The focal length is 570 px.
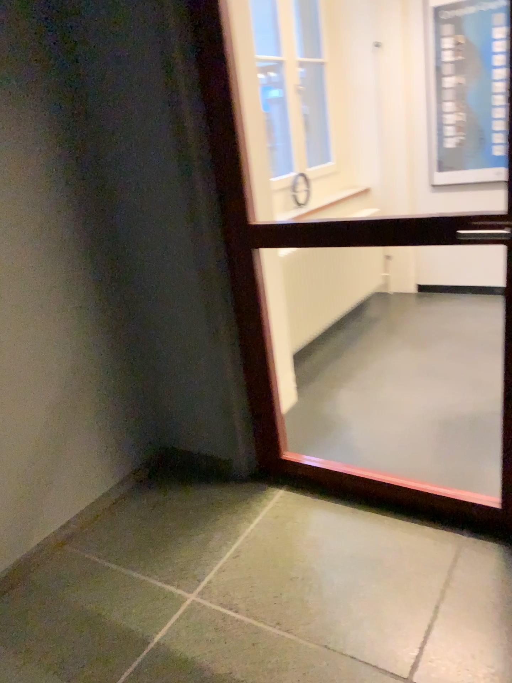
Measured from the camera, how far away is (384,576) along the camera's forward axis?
1.82 m

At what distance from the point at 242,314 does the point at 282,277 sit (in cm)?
121

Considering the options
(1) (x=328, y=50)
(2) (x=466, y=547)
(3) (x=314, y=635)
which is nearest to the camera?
(3) (x=314, y=635)

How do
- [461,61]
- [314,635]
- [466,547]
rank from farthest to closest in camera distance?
1. [461,61]
2. [466,547]
3. [314,635]

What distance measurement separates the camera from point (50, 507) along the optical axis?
7.23 feet

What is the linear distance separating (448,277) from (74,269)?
3206 mm

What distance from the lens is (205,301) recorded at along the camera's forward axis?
219cm

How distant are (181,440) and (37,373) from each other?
2.48ft

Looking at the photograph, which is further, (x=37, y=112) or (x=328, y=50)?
(x=328, y=50)

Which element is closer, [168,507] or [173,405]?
[168,507]

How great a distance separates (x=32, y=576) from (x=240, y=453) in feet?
2.99

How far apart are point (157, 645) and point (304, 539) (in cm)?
61

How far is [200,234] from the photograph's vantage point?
2.12 metres

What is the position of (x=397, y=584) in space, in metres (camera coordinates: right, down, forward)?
(0.45, 0.79, 1.78)

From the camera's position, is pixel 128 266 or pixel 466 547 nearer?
pixel 466 547

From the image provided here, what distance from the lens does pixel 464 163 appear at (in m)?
4.07

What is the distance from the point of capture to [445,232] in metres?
1.64

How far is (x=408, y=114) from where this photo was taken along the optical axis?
163 inches

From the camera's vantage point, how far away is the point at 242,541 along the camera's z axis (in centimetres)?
207

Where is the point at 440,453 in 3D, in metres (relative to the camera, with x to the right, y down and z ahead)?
(0.79, 0.51, 2.41)

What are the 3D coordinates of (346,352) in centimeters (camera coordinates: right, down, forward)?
(59, 12, 361)

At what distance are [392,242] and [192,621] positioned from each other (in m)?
1.32

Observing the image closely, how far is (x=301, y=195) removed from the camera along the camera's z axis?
13.6ft
